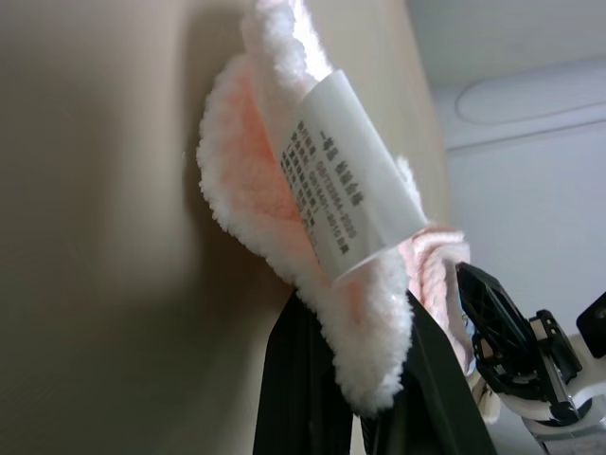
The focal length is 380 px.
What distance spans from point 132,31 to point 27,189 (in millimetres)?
42

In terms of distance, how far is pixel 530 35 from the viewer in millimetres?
872

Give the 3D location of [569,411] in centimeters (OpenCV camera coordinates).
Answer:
(18.1, 12.3, 24.9)

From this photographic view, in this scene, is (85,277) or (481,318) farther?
(481,318)

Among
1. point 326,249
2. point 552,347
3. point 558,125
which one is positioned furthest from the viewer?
point 558,125

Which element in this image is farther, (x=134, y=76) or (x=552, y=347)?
(x=552, y=347)

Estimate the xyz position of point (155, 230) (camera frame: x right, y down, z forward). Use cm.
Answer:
(-3.1, 0.0, 7.8)

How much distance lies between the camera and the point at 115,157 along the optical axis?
73mm

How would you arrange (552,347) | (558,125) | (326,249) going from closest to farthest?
1. (326,249)
2. (552,347)
3. (558,125)

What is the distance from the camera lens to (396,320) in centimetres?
6.1

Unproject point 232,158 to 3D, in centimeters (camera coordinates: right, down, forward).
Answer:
(-1.6, -1.6, 8.4)

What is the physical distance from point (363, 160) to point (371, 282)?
20mm

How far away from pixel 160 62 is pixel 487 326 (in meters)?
0.27

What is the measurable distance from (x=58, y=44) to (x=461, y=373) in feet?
0.30

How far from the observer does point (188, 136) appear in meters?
0.09

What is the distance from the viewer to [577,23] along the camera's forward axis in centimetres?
83.4

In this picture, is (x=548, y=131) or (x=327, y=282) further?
(x=548, y=131)

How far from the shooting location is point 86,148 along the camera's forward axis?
0.07 metres

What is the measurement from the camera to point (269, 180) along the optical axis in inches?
3.22

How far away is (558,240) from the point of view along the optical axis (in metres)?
0.84

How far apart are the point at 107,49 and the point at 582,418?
1.137 ft

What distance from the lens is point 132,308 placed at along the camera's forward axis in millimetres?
72

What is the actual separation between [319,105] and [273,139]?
13mm
